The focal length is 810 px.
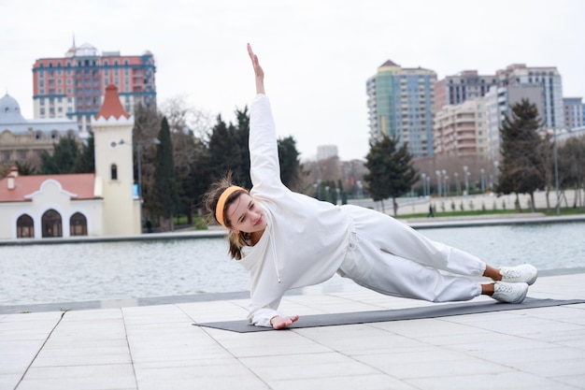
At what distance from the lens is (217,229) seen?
4850 centimetres

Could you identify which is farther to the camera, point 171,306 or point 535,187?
point 535,187

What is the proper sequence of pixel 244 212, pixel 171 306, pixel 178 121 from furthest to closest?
pixel 178 121 > pixel 171 306 > pixel 244 212

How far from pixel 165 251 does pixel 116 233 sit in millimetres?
23580

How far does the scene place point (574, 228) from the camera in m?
29.9

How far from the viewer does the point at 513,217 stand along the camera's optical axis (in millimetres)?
46656

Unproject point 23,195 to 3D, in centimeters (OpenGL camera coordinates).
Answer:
(-1609, -6, -4825)

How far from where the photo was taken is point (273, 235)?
5.56 m

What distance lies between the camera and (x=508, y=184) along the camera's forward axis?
51875 mm

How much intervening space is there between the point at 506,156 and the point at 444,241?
1181 inches

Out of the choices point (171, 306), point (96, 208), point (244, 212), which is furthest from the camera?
point (96, 208)

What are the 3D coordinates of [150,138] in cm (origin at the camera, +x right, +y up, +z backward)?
(-1036, 410, -5900)

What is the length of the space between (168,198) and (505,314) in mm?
46553

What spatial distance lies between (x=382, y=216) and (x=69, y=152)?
61.8 meters

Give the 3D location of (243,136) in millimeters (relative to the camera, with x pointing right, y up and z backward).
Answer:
(-3535, 4242, -58062)

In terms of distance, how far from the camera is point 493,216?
153 ft

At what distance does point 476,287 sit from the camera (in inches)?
233

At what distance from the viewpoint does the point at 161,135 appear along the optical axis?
167 ft

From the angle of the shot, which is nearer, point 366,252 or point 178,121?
point 366,252

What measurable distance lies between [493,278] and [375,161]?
53.1 metres

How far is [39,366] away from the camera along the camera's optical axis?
14.2ft

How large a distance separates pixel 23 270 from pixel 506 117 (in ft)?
132

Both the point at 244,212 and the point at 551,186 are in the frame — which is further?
the point at 551,186
